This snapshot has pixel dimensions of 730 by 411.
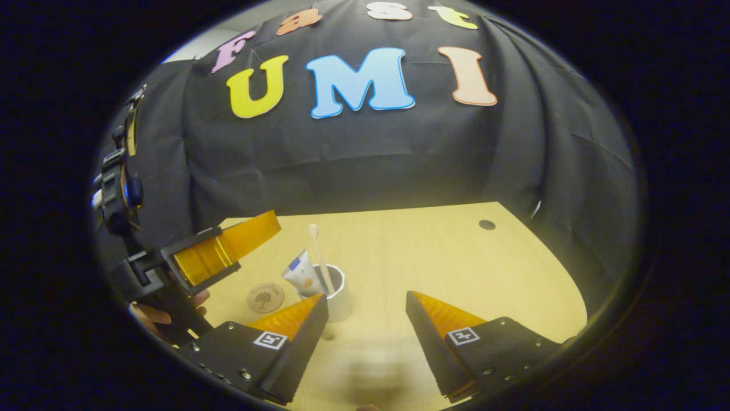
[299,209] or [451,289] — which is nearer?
[451,289]

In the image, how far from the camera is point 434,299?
0.119 m

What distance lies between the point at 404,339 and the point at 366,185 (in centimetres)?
57.3

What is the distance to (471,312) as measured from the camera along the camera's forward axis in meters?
0.238

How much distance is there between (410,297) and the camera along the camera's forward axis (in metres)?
0.141

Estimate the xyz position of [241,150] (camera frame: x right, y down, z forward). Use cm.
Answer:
(-55.9, -30.5, 64.4)

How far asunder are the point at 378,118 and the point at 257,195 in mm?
641

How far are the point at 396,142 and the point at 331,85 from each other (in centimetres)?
35.2

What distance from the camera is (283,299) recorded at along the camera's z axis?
0.303 m

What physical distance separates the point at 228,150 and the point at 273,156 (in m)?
0.264

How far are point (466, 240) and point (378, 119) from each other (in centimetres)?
51.5

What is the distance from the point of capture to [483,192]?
619 mm

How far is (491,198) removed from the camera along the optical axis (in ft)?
2.039

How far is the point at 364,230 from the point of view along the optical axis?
1.722 feet

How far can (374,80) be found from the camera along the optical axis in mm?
495

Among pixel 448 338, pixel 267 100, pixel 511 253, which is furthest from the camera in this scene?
pixel 267 100

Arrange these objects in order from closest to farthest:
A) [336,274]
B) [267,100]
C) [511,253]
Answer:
[336,274], [511,253], [267,100]

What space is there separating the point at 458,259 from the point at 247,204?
2.932 feet

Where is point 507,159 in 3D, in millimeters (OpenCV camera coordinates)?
(537, -220, 523)

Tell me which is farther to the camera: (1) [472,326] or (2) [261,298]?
(2) [261,298]

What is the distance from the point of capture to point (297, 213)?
769 mm

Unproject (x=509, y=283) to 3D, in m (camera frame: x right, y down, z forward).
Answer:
(0.300, 0.175, 0.268)
